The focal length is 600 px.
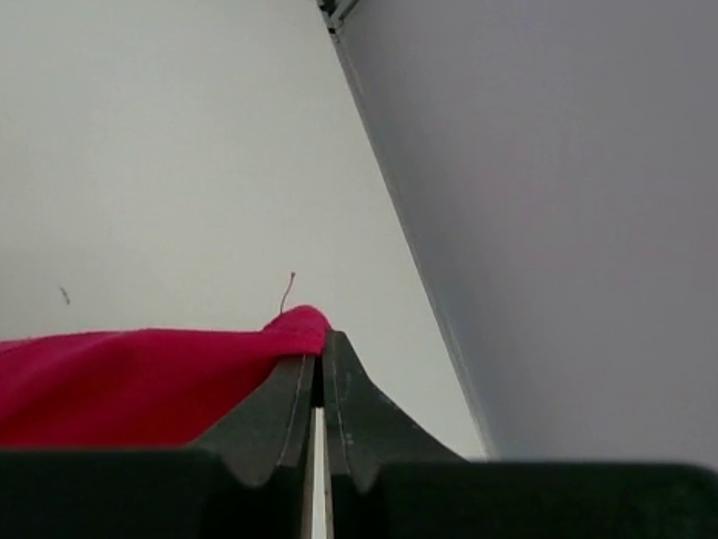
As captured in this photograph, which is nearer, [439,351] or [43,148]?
[43,148]

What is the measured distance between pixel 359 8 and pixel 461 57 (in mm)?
156

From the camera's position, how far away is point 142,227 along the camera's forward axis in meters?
0.394

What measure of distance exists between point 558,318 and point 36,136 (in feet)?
1.383

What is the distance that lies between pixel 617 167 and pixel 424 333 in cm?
19.9

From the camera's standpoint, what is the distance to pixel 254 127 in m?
0.493

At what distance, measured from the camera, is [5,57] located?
0.385 meters

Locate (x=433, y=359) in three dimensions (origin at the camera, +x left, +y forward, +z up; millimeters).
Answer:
(-62, 508, -76)

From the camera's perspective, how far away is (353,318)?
472 millimetres

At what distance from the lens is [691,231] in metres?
0.437

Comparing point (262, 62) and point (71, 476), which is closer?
point (71, 476)

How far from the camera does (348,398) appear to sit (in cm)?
10.0

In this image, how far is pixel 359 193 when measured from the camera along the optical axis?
537 mm

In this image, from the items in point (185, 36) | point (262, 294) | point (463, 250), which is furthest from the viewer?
point (463, 250)

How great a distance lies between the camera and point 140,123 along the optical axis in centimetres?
42.8

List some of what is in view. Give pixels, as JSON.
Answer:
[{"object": "loose thread", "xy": [288, 291]}]

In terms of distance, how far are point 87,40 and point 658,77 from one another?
16.37 inches

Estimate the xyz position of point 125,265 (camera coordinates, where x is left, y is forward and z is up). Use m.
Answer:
(0.149, 0.375, 0.002)
